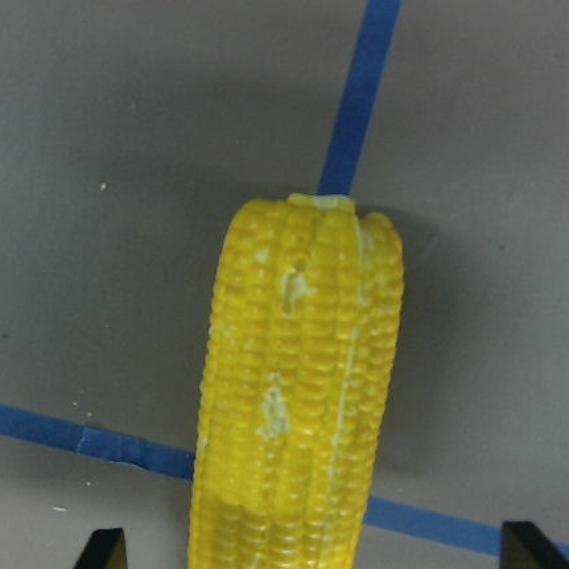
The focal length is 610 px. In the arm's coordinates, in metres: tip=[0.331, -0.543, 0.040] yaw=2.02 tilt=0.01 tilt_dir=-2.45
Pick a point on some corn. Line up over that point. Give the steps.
Corn: pixel (305, 310)
Where the gripper would land: (308, 538)
Gap right in the picture: about 0.000 m
Gap up in the picture: about 0.061 m
Picture right, in the arm's axes = (cos(yaw), sin(yaw)) = (cos(2.02), sin(2.02)) = (-0.434, 0.901)
Picture up, in the arm's axes = (-sin(yaw), cos(yaw)) = (-0.901, -0.434)
Move = gap right * picture right + gap up * picture up = 0.000 * (-0.434, 0.901) + 0.061 * (-0.901, -0.434) = (-0.055, -0.026) m
Target = tip + move = (0.331, -0.543) + (-0.055, -0.026) = (0.276, -0.569) m
Length of the move = sqrt((-0.055)^2 + (-0.026)^2) = 0.061 m
Lined up already (within 0.02 m)? 0.061 >= 0.02, so no
